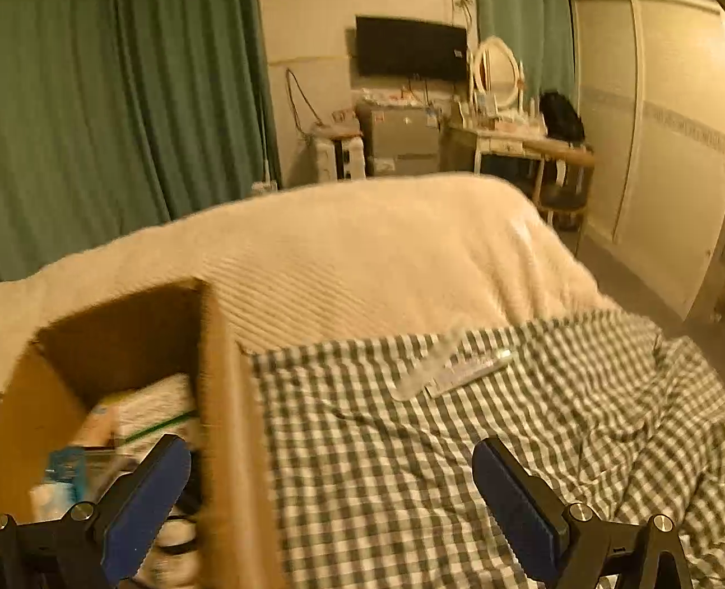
**Question:** Let me know the depth of the surface at (242,104). In m, please. Roughly is fine. Answer in JSON.
**Answer:** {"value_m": 1.9}

**Question:** How much is the distance from the surface at (140,195) to the surface at (574,327)? In m, please. Roughly is fine. Answer in JSON.
**Answer:** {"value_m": 2.3}

**Question:** Of the two, the surface at (432,130) and the surface at (576,389), which one is farther back? Answer in JSON.
**Answer:** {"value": "surface at (432,130)"}

**Question:** Can you tell how far the surface at (140,195) is from the camera? In m, please. Roughly is fine. Answer in JSON.
**Answer:** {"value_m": 1.8}

